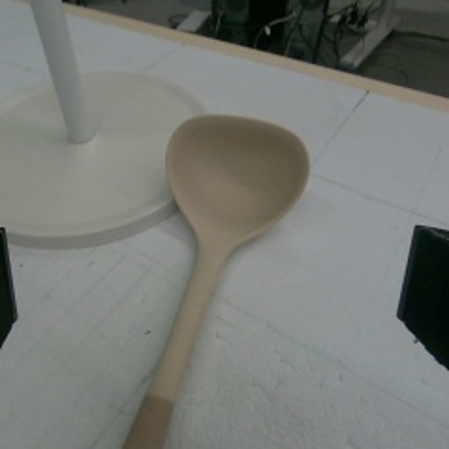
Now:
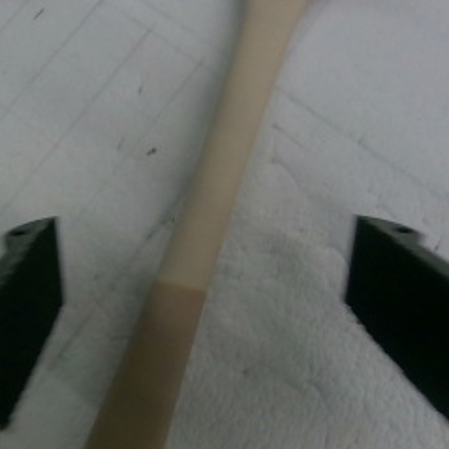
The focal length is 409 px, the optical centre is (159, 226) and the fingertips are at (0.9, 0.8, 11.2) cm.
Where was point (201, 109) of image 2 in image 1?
[176, 309]
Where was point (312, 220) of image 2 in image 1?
[242, 369]
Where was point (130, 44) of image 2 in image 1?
[138, 277]
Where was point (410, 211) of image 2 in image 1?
[301, 363]
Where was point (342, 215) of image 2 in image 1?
[260, 366]
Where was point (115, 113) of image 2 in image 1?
[128, 312]
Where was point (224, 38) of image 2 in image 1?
[188, 272]
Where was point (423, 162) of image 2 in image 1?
[306, 334]
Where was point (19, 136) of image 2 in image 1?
[74, 325]
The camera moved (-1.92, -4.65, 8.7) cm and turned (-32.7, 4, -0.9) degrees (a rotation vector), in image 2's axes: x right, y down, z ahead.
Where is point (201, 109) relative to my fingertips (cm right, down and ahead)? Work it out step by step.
Same point in image 1: (176, 309)
Lens distortion: small
Corrected for the turn = (176, 309) rotated by (32.7, -4, 0.9) degrees = (147, 67)
Shift in x = 147 - 201 = -54 px
Pixels from centre = 147 - 159 = -12 px
Depth = (focal length * move right - pixels from centre * move ahead) / shift = (409 * (-1.92) - (-12) * 8.7) / (-54) = (-785.28 - (-104.4)) / (-54) = -680.88 / (-54) = 12.6 cm
Right of the camera = (x - centre x) * depth / focal length = (201 - 159) * 12.6 / 409 = 1.3 cm
Down from the camera = (y - centre y) * depth / focal length = (109 - 226) * 12.6 / 409 = -3.6 cm
From the fingertips = (right, down, depth) - fingertips = (1.3, -3.6, 12.6) - (0.9, 0.8, 11.2) = (0.4, -4.4, 1.4) cm
If I closed now, would that point be between the fingertips? no
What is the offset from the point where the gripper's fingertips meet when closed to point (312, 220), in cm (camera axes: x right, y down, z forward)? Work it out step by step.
Same point in image 1: (242, 369)
Lens distortion: small
Corrected for the turn = (242, 369) rotated by (32.7, -4, 0.9) degrees = (210, 129)
Shift in x = 210 - 312 = -102 px
Pixels from centre = 210 - 159 = 51 px
Depth = (focal length * move right - pixels from centre * move ahead) / shift = (409 * (-1.92) - 51 * 8.7) / (-102) = (-785.28 - 443.7) / (-102) = -1228.98 / (-102) = 12.0 cm
Right of the camera = (x - centre x) * depth / focal length = (312 - 159) * 12.0 / 409 = 4.5 cm
Down from the camera = (y - centre y) * depth / focal length = (220 - 226) * 12.0 / 409 = -0.2 cm
From the fingertips = (right, down, depth) - fingertips = (4.5, -0.2, 12.0) - (0.9, 0.8, 11.2) = (3.6, -1.0, 0.8) cm
If I closed now, would that point be between the fingertips? maybe
